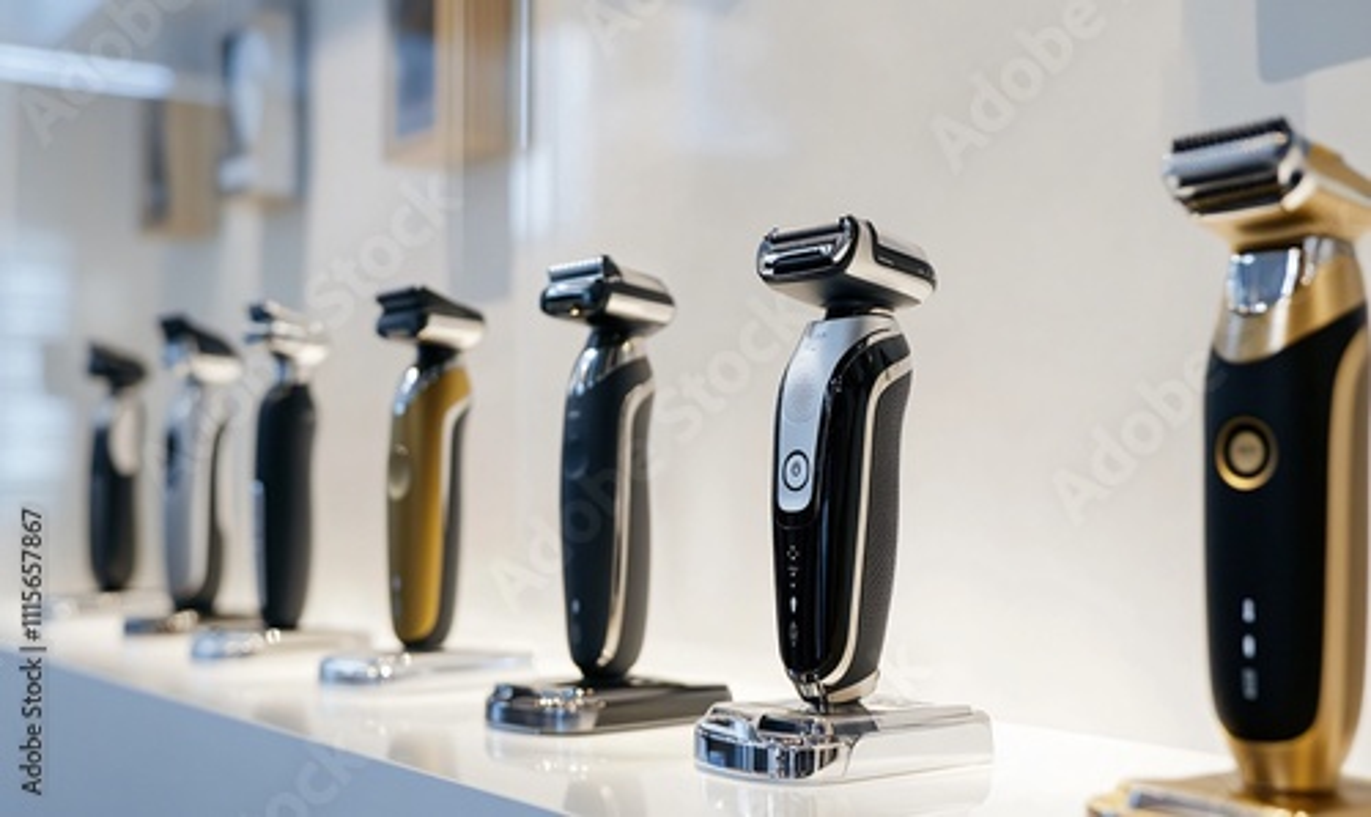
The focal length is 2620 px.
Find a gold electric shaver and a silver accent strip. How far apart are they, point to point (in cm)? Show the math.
Gold electric shaver: pixel (426, 461), depth ≈ 112.9 cm
Silver accent strip: pixel (862, 530), depth ≈ 86.3 cm
Offset in the image plane ≈ 17.0 cm
Depth offset = 112.9 - 86.3 = 26.6 cm
Total distance = √(offset in the image plane² + depth offset²) = √(17.0² + 26.6²) = 31.6 cm
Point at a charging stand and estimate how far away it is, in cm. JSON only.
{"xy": [840, 741], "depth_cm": 83.7}
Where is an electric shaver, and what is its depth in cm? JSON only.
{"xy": [840, 448], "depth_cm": 85.7}
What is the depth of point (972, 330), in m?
1.01
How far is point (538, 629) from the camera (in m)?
1.29
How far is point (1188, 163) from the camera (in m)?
0.74
